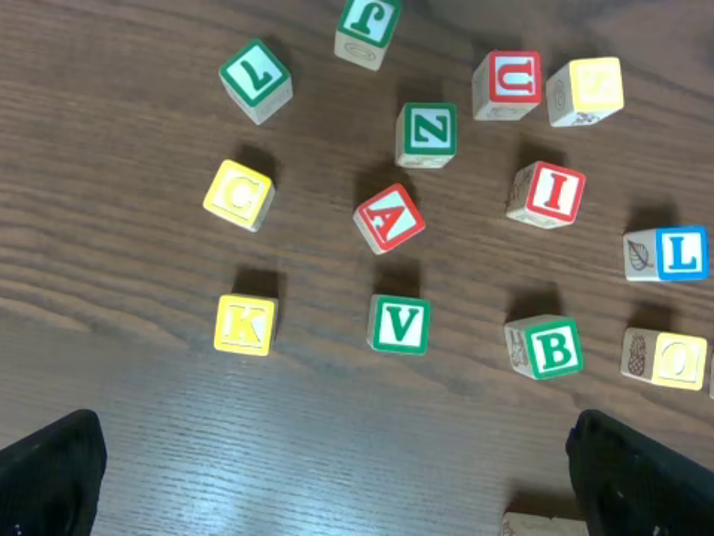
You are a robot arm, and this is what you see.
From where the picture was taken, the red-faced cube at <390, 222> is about 26.7 centimetres away.
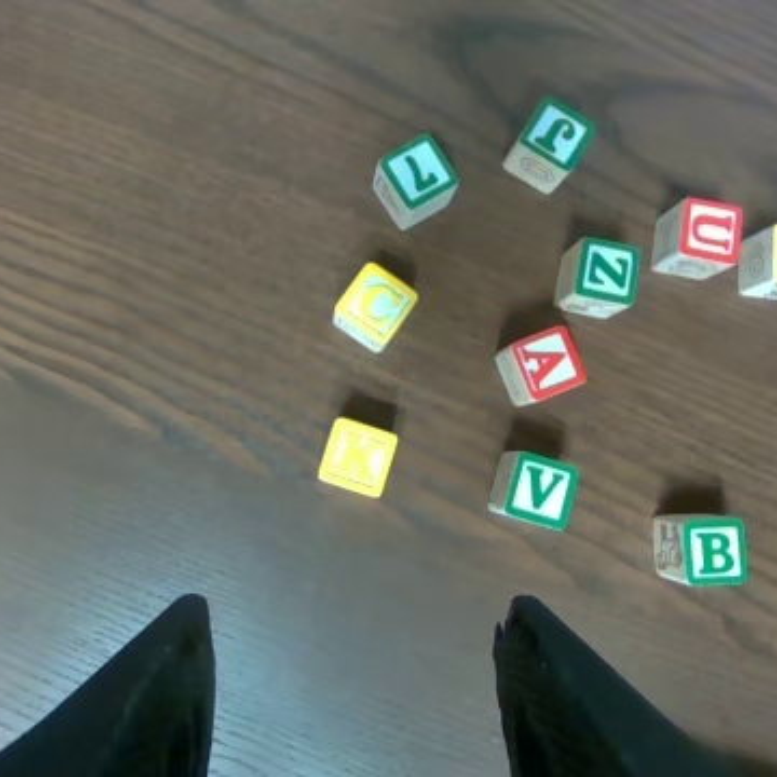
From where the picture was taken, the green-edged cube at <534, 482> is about 32.5 centimetres away.
